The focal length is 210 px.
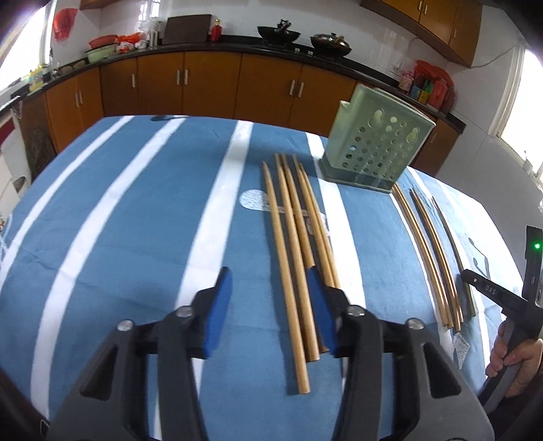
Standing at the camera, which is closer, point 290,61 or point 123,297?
point 123,297

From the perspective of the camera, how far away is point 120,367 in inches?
1.55

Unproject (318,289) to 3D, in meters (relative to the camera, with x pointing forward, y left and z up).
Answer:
(0.097, -0.023, -0.034)

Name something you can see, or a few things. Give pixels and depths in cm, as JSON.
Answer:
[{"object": "holder", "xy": [377, 149], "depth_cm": 23.8}]

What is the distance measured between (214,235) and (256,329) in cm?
9.0

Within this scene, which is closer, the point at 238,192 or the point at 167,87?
the point at 238,192

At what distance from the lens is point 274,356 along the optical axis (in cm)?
12.4

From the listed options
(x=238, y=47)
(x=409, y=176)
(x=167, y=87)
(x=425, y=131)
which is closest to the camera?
(x=425, y=131)

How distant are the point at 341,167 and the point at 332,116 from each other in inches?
48.28

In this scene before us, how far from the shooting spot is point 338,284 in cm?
16.7

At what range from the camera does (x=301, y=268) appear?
0.171 meters

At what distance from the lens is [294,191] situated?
23.9cm

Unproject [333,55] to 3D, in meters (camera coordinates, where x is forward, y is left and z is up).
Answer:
(1.093, -0.446, 1.189)

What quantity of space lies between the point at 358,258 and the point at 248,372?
0.148 meters

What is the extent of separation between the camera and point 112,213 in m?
0.171

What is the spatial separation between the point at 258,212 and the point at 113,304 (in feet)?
0.534

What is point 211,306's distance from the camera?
7.8 cm

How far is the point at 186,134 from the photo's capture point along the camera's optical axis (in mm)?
297
